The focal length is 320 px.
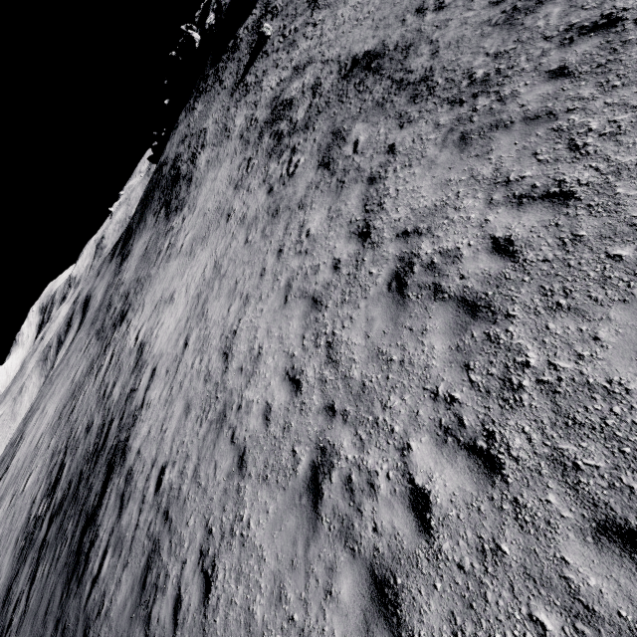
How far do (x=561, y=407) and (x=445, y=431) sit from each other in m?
1.39

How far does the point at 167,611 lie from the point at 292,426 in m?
4.61

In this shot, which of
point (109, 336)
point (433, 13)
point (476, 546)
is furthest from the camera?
point (109, 336)

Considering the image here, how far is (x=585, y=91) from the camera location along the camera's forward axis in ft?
18.2

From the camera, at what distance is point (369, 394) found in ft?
18.4

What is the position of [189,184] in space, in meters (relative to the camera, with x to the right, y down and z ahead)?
(-14.78, -15.35, 36.53)

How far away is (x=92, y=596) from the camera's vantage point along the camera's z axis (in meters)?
9.23

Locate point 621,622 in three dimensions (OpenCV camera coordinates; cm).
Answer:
(253, 254, 266)

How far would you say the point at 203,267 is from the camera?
706 inches

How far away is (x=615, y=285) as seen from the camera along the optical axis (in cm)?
385

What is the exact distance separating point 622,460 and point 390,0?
22.0 metres

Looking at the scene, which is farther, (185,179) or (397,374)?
(185,179)

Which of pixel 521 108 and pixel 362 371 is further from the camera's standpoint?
pixel 521 108

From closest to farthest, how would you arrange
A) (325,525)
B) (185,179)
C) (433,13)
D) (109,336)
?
(325,525) < (433,13) < (109,336) < (185,179)

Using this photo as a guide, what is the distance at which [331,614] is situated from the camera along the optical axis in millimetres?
4277

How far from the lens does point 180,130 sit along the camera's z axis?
55.9m

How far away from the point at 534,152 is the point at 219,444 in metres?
9.24

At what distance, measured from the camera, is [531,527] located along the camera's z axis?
3.32 m

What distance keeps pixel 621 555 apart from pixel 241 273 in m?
12.6

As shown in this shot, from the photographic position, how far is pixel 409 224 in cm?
714

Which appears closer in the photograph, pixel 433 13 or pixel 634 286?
pixel 634 286

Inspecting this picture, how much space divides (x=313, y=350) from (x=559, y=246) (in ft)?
16.0

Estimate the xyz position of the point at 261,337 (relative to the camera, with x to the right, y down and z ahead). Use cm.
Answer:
(-168, 57, 935)
